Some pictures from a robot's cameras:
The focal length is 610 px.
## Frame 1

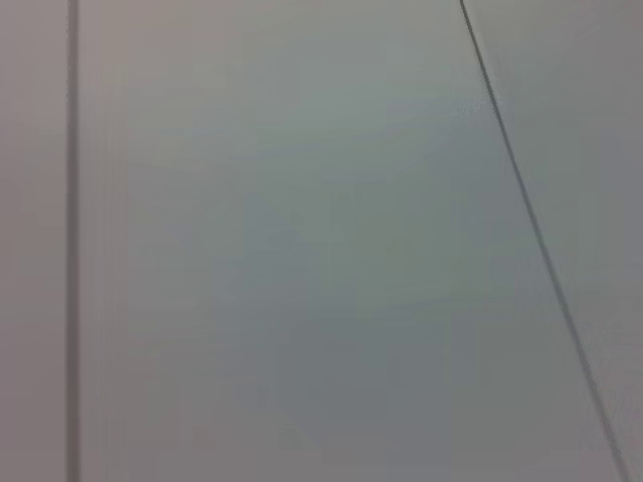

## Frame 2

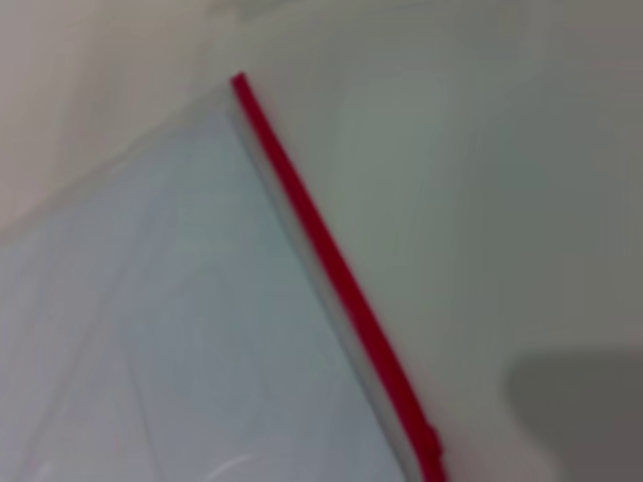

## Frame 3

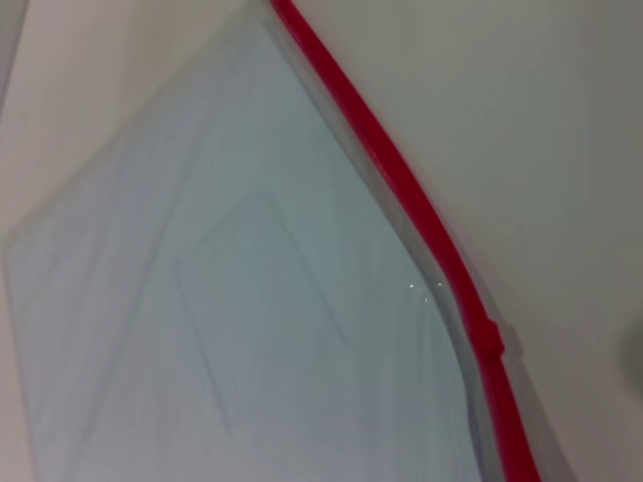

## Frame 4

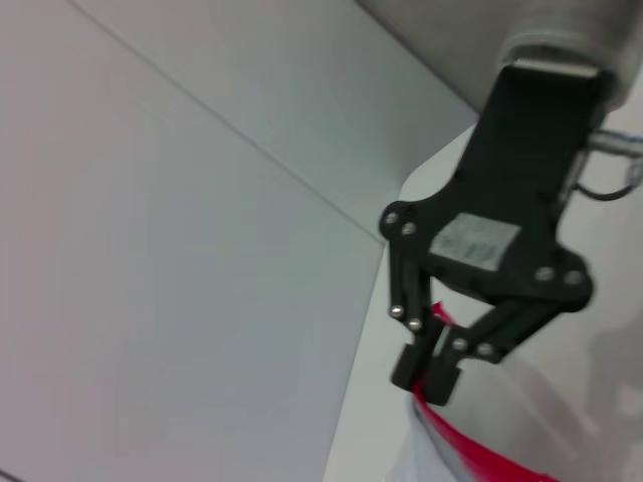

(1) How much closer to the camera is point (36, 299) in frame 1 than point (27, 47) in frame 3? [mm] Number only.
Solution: 110
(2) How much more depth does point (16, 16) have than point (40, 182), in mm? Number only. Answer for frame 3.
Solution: 104
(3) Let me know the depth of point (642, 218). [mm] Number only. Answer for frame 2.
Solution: 253
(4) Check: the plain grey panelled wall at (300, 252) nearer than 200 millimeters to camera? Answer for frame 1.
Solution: No
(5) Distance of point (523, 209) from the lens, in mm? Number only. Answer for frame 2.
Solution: 273
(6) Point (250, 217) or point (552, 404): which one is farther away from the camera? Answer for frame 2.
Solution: point (250, 217)
